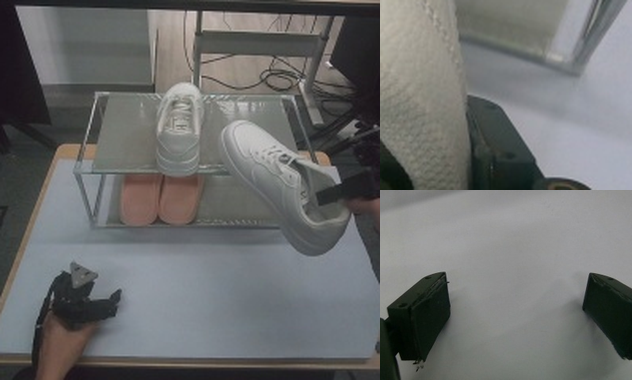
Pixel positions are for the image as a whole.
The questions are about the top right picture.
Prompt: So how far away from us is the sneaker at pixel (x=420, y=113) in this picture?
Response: The camera is 7 cm from the sneaker at pixel (x=420, y=113).

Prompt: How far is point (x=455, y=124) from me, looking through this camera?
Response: The camera is 8 cm from point (x=455, y=124).

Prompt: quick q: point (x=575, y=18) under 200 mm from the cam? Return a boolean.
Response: false

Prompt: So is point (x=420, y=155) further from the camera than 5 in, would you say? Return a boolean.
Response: false

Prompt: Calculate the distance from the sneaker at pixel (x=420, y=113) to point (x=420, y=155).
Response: They're about 1 cm apart.

